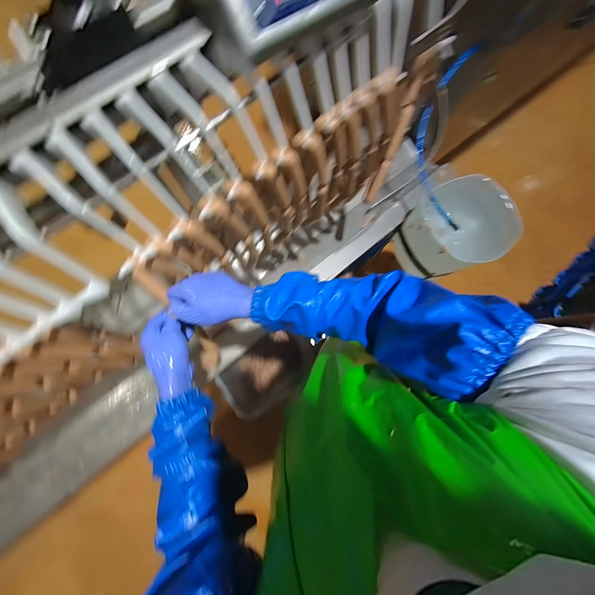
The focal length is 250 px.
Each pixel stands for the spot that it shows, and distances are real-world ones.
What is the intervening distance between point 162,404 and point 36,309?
22.7 cm

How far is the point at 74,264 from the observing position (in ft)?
1.196

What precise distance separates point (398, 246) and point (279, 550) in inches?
38.61

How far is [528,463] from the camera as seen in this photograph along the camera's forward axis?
6.27 inches

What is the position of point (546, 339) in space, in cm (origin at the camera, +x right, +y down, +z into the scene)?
(20.7, 3.5, 21.2)

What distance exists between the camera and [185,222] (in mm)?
405

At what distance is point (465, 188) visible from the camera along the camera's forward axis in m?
0.874

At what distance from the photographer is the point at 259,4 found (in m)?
0.302

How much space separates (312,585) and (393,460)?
108mm

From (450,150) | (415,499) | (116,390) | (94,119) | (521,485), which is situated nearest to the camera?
(521,485)

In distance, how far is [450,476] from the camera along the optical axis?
0.572 feet

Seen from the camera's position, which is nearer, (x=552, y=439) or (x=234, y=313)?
(x=552, y=439)

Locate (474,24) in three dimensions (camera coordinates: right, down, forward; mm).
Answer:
(468, -720, 672)

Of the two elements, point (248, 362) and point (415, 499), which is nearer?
point (415, 499)

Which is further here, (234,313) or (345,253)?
(345,253)

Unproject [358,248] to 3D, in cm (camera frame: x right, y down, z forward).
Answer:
(21.6, -17.3, 89.4)

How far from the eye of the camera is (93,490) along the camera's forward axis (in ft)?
4.188

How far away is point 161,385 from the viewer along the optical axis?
36.9 cm

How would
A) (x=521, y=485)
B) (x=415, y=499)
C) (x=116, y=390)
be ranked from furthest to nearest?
(x=116, y=390) → (x=415, y=499) → (x=521, y=485)

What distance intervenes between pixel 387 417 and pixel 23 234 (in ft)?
1.566

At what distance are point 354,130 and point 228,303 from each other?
395 millimetres

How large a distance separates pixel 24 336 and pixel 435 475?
0.529 m

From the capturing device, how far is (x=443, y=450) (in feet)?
0.629
